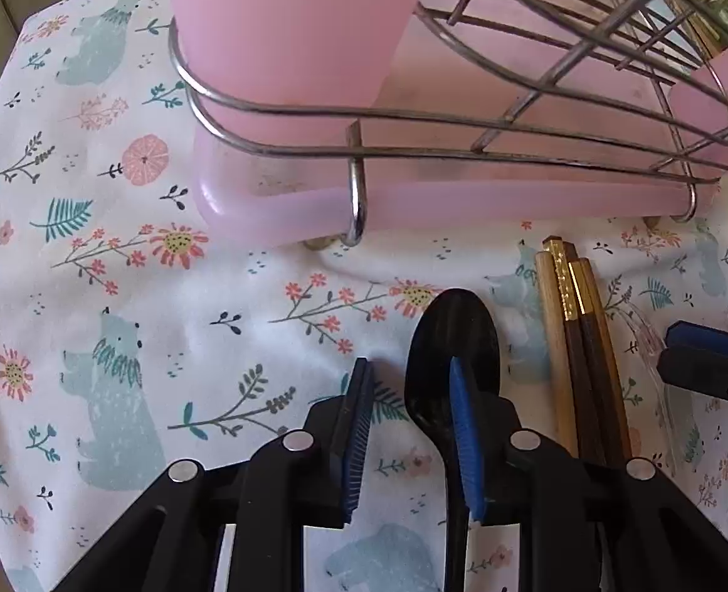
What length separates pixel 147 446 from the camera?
0.357ft

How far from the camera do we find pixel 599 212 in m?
0.134

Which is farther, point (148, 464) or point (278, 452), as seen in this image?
point (148, 464)

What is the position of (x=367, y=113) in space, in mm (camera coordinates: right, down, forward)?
(0, -41, 80)

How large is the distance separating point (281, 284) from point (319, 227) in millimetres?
27

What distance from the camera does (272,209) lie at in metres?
0.103

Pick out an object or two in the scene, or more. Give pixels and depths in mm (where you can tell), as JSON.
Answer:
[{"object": "wire dish rack", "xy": [536, 63]}, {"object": "floral cloth", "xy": [160, 333], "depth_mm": 119}, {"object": "black spoon", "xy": [453, 351], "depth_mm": 125}, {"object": "pink tray", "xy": [442, 207], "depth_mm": 115}]

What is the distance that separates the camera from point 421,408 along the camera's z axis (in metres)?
0.125

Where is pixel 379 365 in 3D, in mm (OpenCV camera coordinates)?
(5, 23, 127)

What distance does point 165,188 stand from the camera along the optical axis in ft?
0.407

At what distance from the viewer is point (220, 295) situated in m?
0.122

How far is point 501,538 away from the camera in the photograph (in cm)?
12.4

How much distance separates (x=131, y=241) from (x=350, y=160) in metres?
0.082

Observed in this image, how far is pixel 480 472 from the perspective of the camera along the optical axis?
0.073 meters

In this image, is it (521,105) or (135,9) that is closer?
(521,105)

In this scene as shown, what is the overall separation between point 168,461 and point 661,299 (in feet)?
0.775

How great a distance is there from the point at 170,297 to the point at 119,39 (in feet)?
0.424

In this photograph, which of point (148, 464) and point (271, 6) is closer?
point (271, 6)
